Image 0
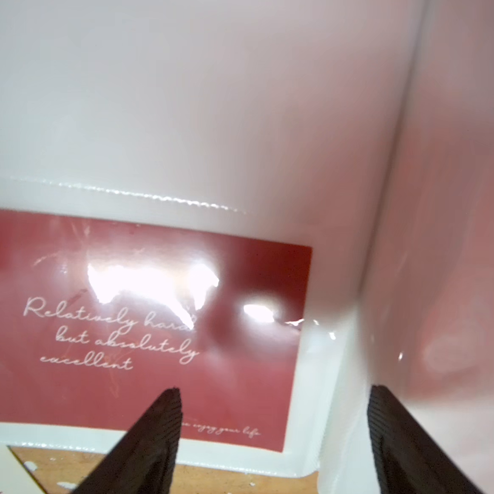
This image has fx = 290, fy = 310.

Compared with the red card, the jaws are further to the right in the image.
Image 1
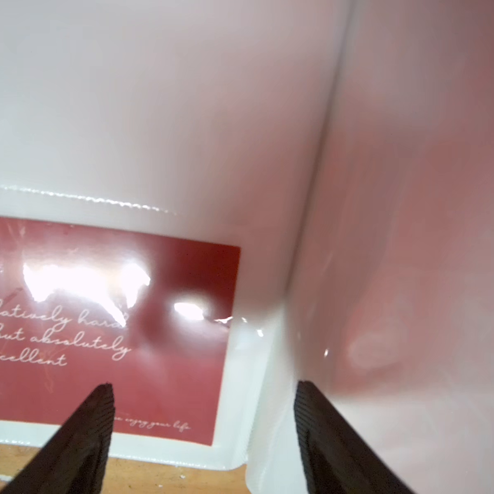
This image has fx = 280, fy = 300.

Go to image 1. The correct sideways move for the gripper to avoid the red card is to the right.
